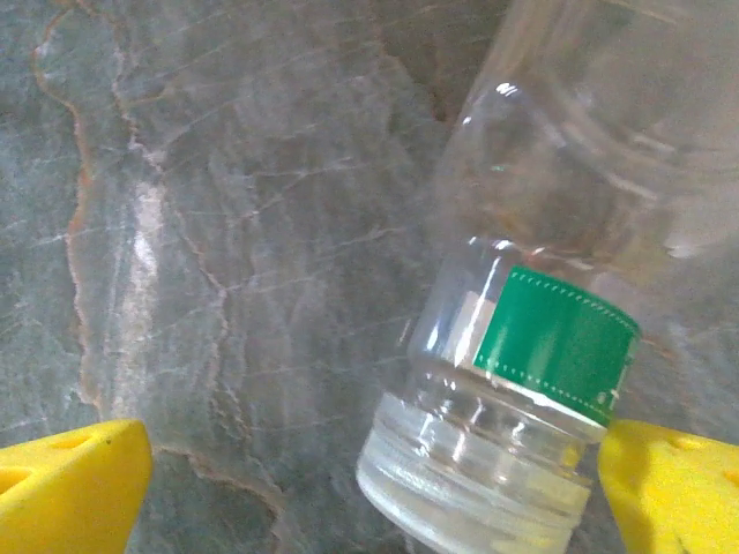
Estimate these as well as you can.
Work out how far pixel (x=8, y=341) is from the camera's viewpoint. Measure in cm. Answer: 11 cm
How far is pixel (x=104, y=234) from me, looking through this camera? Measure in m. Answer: 0.12 m
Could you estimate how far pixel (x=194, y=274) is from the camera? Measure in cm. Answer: 12 cm
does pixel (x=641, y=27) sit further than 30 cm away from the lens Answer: no
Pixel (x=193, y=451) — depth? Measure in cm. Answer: 11 cm
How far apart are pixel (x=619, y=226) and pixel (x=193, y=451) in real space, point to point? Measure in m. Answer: 0.13 m
